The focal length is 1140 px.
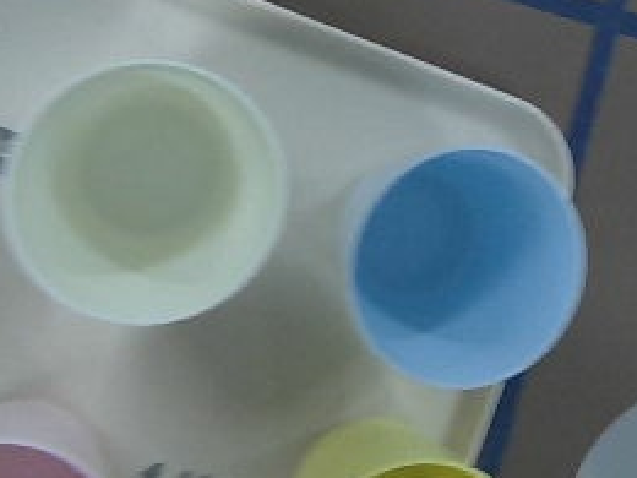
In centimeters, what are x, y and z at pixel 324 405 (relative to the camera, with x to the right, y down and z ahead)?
(0.3, 6.2, 43.7)

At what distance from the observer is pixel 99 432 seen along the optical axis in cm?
42.9

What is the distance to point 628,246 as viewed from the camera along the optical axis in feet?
1.480

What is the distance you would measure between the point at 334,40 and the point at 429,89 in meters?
0.041

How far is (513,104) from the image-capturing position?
1.393 feet

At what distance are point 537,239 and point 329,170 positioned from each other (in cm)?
8.5

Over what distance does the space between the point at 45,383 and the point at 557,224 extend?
18.7 centimetres

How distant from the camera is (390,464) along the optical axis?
367mm

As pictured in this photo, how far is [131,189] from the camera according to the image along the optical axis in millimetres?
413

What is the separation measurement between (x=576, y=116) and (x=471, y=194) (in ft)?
0.195

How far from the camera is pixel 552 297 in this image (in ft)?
1.212

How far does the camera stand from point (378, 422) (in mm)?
434

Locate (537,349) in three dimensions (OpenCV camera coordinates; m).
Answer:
(0.069, 0.035, 0.362)

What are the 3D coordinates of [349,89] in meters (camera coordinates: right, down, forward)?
(0.011, -0.055, 0.420)

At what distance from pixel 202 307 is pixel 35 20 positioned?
126 millimetres

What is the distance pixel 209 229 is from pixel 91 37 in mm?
77

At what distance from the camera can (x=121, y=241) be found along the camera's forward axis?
0.413 m

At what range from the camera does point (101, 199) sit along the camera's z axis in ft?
1.353
